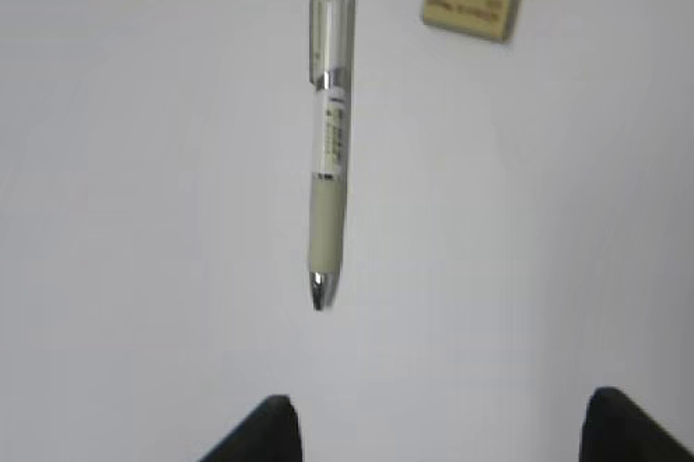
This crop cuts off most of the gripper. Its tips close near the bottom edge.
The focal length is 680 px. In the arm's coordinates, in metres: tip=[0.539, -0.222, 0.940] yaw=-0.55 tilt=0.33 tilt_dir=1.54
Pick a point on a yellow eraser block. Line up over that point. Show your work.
Yellow eraser block: at (479, 13)
Spot straight below the gripper: (499, 311)
Gap right in the picture ≈ -0.008 m
Gap up in the picture ≈ 0.108 m
Picture right, in the arm's axes = (cos(yaw), sin(yaw)) = (cos(-0.55), sin(-0.55)) = (0.853, -0.523)
Picture up, in the arm's axes = (-sin(yaw), cos(yaw)) = (0.523, 0.853)
Move = gap right × picture right + gap up × picture up = -0.008 × (0.853, -0.523) + 0.108 × (0.523, 0.853) = (0.050, 0.096) m
New position = tip + move = (0.539, -0.222) + (0.050, 0.096) = (0.589, -0.126) m
Distance to move = √(0.050² + 0.096²) = 0.108 m
Lined up before moving (within 0.02 m)? 0.108 ≥ 0.02, so no
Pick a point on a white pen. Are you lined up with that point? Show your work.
White pen: at (329, 93)
Spot straight below the gripper: (499, 311)
Gap right in the picture ≈ -0.066 m
Gap up in the picture ≈ 0.084 m
Picture right, in the arm's axes = (cos(yaw), sin(yaw)) = (cos(-0.55), sin(-0.55)) = (0.853, -0.523)
Picture up, in the arm's axes = (-sin(yaw), cos(yaw)) = (0.523, 0.853)
Move = gap right × picture right + gap up × picture up = -0.066 × (0.853, -0.523) + 0.084 × (0.523, 0.853) = (-0.012, 0.106) m
New position = tip + move = (0.539, -0.222) + (-0.012, 0.106) = (0.527, -0.116) m
Distance to move = √((-0.012)² + 0.106²) = 0.107 m
Lined up (within 0.02 m)? 0.107 ≥ 0.02, so no
